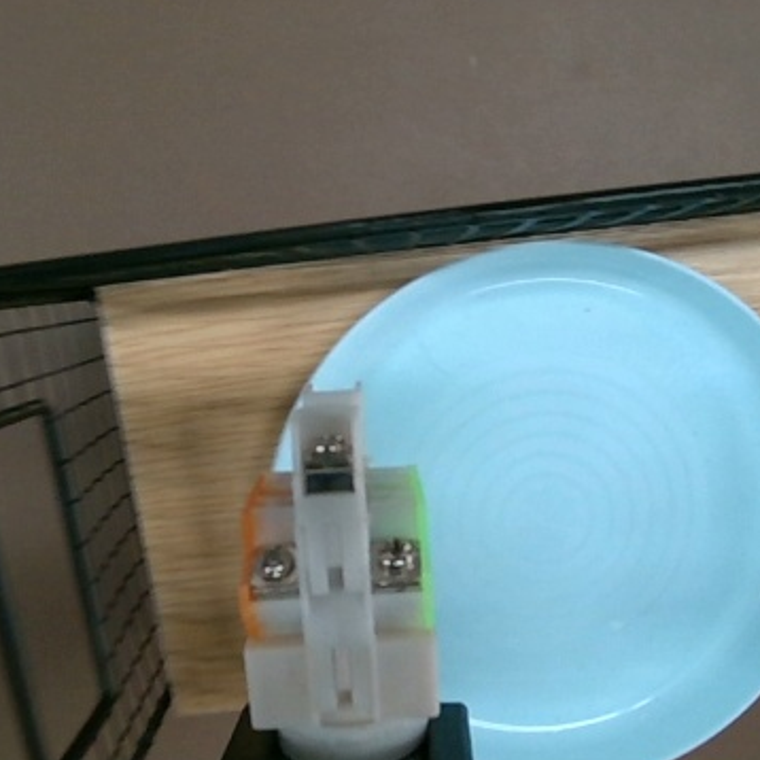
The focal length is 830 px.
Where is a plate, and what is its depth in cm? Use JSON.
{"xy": [616, 440], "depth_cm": 27.6}
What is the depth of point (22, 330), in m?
0.41
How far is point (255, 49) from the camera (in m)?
0.40
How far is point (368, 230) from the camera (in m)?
0.22
